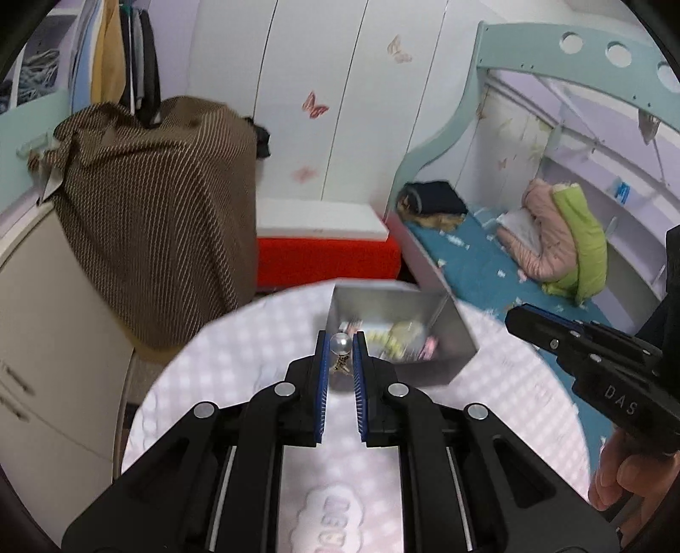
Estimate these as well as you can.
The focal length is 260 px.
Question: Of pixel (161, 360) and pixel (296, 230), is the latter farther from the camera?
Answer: yes

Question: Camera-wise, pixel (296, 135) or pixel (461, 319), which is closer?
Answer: pixel (461, 319)

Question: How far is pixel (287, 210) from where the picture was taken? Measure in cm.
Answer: 119.3

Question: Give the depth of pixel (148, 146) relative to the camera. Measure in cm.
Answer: 37.7

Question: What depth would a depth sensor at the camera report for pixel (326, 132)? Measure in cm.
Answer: 111.4

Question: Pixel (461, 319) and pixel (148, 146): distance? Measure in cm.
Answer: 62.1

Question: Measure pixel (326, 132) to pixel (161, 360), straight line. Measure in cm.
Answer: 122.9

